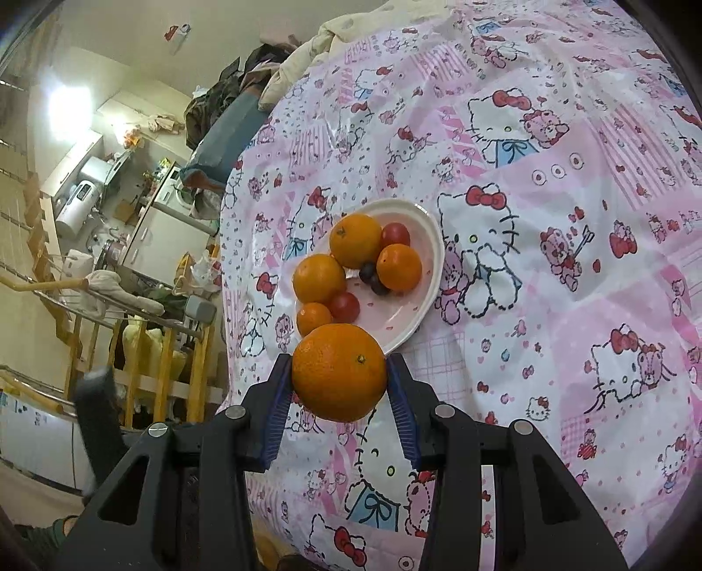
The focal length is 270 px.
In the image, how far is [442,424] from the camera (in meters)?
0.069

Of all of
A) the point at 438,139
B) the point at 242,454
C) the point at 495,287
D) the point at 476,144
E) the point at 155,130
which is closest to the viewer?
the point at 242,454

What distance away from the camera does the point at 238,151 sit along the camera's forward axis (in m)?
0.573

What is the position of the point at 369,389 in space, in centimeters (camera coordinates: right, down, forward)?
(1.2, 4.0, 10.6)

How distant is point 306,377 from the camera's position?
0.350 feet

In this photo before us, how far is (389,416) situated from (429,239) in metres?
0.169

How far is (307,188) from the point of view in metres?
0.460

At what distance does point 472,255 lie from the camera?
209 millimetres

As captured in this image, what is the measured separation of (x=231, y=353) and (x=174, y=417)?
1.535 metres

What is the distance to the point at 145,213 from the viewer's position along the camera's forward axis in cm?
205.5

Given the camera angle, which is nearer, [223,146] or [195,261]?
[223,146]

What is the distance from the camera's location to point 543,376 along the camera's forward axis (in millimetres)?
140

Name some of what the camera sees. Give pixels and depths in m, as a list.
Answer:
- pink cartoon-cat tablecloth [548, 219]: 0.169 m
- wooden railing [166, 364]: 1.411 m

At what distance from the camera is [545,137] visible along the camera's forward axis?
17.6cm

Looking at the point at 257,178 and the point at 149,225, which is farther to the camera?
the point at 149,225

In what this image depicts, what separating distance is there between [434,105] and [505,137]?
14.6 centimetres

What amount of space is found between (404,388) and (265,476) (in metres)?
0.301

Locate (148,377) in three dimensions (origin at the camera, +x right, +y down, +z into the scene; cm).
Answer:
(-125.1, 55.5, 138.4)
